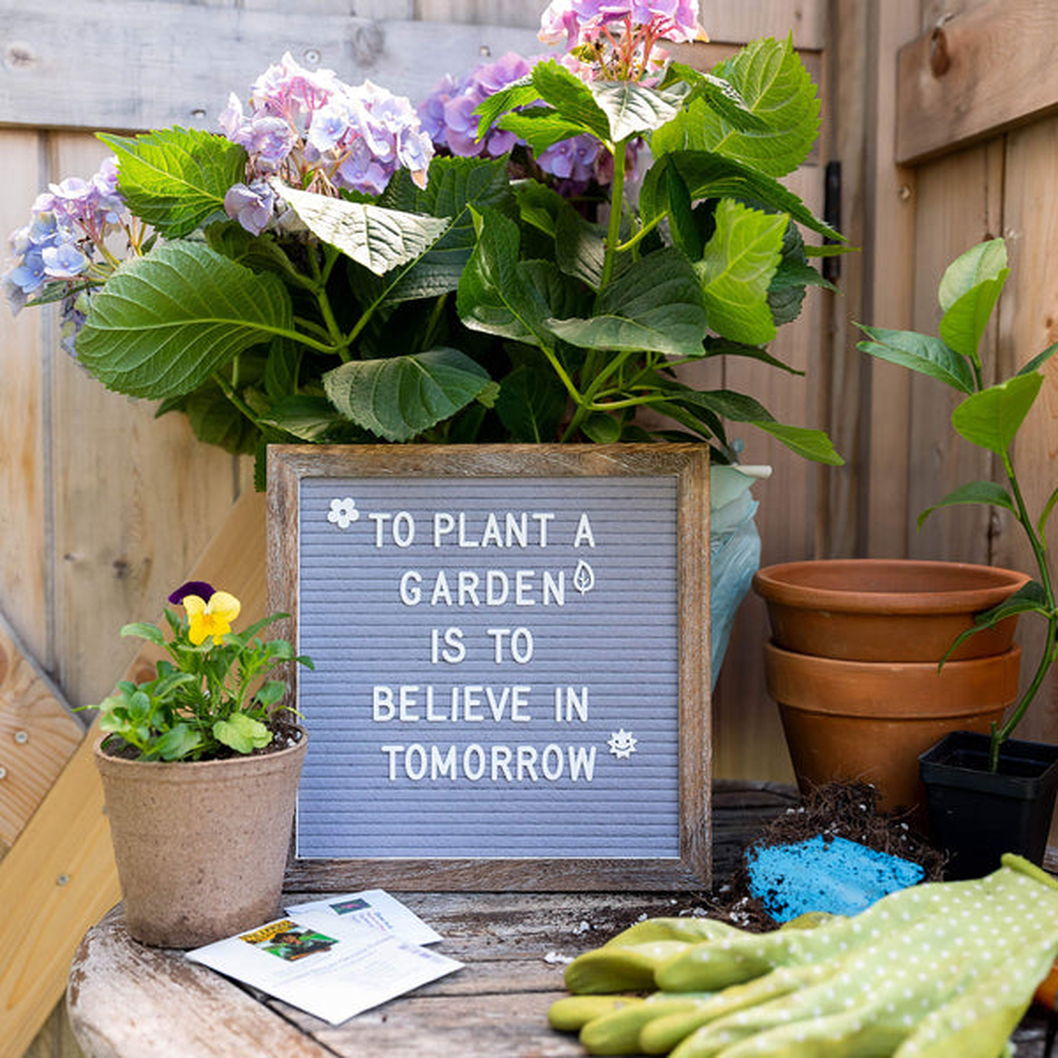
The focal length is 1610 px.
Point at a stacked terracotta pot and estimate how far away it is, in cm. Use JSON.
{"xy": [884, 665], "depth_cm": 96.4}
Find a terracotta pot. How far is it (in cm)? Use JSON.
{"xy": [884, 609], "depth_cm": 95.7}
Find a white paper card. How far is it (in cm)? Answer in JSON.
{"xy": [325, 965], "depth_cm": 83.0}
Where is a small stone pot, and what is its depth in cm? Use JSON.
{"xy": [200, 841], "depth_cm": 84.2}
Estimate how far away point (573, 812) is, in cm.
94.7
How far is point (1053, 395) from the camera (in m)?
1.03
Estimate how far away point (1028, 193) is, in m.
1.06
